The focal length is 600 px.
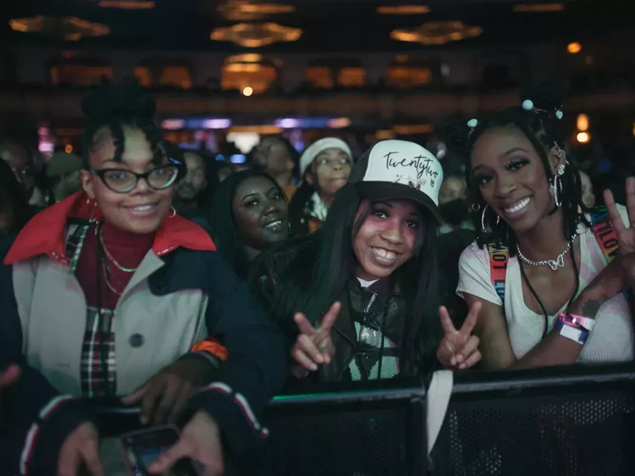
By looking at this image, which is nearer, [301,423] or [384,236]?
[301,423]

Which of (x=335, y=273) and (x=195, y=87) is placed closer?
(x=335, y=273)

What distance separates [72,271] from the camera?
168 centimetres

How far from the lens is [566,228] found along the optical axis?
7.08 feet

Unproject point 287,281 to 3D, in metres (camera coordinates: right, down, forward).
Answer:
(-0.11, 0.16, 2.18)

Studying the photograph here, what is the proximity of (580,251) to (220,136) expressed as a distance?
1844cm

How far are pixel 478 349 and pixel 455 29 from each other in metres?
21.6

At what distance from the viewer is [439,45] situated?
24.0 metres

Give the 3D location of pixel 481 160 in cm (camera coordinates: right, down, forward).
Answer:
(60, -28, 217)

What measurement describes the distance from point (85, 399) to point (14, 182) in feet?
5.49

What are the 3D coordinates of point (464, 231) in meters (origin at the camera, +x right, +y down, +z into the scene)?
(0.73, -0.03, 2.96)

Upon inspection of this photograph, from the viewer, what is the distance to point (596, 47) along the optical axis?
73.0ft

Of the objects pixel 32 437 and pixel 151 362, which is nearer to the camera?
pixel 32 437

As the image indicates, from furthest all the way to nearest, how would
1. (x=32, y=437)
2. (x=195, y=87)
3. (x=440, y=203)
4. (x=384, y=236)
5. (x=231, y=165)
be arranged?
(x=195, y=87) → (x=231, y=165) → (x=440, y=203) → (x=384, y=236) → (x=32, y=437)

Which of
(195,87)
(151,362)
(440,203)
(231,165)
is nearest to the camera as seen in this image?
(151,362)

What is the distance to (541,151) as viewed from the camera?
2139mm

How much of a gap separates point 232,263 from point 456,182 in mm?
2353

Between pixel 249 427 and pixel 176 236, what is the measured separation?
0.67 m

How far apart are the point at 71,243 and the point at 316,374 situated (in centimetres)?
86

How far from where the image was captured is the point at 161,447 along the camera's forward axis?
1212 millimetres

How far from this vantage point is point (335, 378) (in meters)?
1.94

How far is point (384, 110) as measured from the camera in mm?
20001

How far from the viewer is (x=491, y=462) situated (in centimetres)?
138
